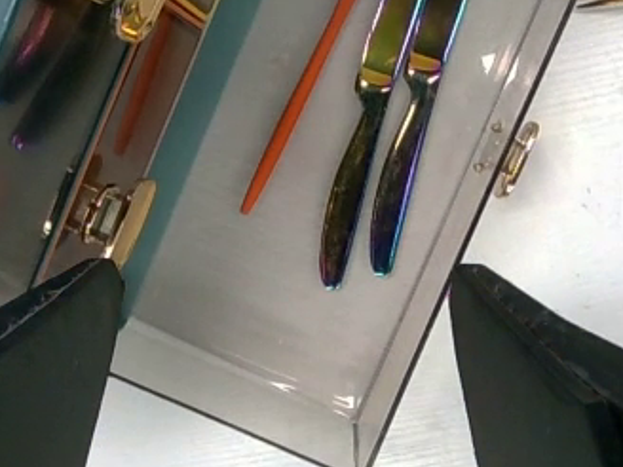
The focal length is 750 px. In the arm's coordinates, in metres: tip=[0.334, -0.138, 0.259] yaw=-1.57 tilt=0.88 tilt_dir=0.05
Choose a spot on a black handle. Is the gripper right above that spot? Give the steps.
Black handle: pixel (350, 181)
Where the gripper would land: (327, 220)
Offset right in the image: about 0.012 m
Offset up in the image: about 0.021 m
Image right, in the arm's axes = (cos(yaw), sin(yaw)) = (cos(-1.57), sin(-1.57)) = (0.001, -1.000)
Image up, in the arm's axes = (-sin(yaw), cos(yaw)) = (1.000, 0.001)
Move = offset right * image right + offset up * image up = 0.012 * (0.001, -1.000) + 0.021 * (1.000, 0.001) = (0.021, -0.012) m
Goal = tip + move = (0.334, -0.138) + (0.021, -0.012) = (0.355, -0.150) m
Distance to move = sqrt(0.021^2 + (-0.012)^2) = 0.024 m
Lined up (within 0.02 m)? 0.024 >= 0.02, so no
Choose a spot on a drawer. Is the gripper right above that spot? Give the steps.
Drawer: pixel (236, 333)
Where the gripper would land: (327, 220)
Offset right in the image: about -0.049 m
Offset up in the image: about -0.061 m
Image right, in the arm's axes = (cos(yaw), sin(yaw)) = (cos(-1.57), sin(-1.57)) = (0.001, -1.000)
Image up, in the arm's axes = (-sin(yaw), cos(yaw)) = (1.000, 0.001)
Move = offset right * image right + offset up * image up = -0.049 * (0.001, -1.000) + (-0.061) * (1.000, 0.001) = (-0.061, 0.049) m
Goal = tip + move = (0.334, -0.138) + (-0.061, 0.049) = (0.273, -0.089) m
Distance to move = sqrt((-0.061)^2 + 0.049^2) = 0.078 m
Lined up (within 0.02 m)? 0.078 >= 0.02, so no
